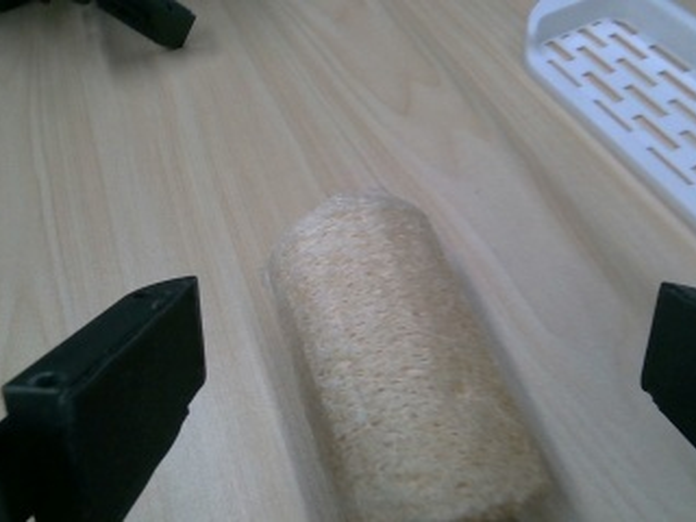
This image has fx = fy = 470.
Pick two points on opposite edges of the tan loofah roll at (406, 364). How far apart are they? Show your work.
Physical span: about 4.4 cm
Edge pixels: (314, 406), (481, 331)
Span in the image = sqrt((481 - 314)^2 + (406 - 331)^2) = 183 px
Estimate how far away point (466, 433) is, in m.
0.09
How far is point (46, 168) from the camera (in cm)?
21.2
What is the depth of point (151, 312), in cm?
7.2
